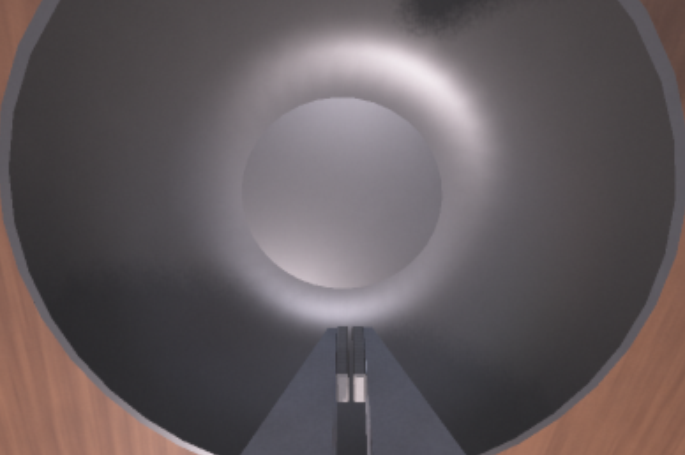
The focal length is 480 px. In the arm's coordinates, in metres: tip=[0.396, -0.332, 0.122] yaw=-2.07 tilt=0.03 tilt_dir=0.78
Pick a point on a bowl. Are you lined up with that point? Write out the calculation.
Bowl: pixel (343, 170)
Spot straight below the gripper: (353, 219)
Offset right in the picture ≈ -0.003 m
Offset up in the picture ≈ 0.019 m
Picture right, in the arm's axes = (cos(yaw), sin(yaw)) = (cos(-2.07), sin(-2.07)) = (-0.479, -0.878)
Picture up, in the arm's axes = (-sin(yaw), cos(yaw)) = (0.878, -0.479)
Move = offset right × picture right + offset up × picture up = -0.003 × (-0.479, -0.878) + 0.019 × (0.878, -0.479) = (0.018, -0.006) m
Goal = tip + move = (0.396, -0.332) + (0.018, -0.006) = (0.414, -0.338) m
Length of the move = √(0.018² + (-0.006)²) = 0.019 m
Lined up (within 0.02 m)? 0.019 < 0.02, so yes
